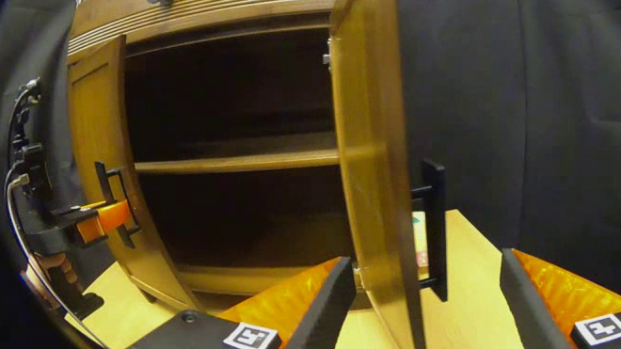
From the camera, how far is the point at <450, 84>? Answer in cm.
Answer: 87.2
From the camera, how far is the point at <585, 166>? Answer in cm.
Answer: 62.8
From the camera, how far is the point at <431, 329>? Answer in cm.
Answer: 48.7
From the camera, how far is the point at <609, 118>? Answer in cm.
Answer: 51.1
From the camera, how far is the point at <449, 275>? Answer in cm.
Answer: 65.0
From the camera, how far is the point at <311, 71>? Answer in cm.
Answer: 78.8
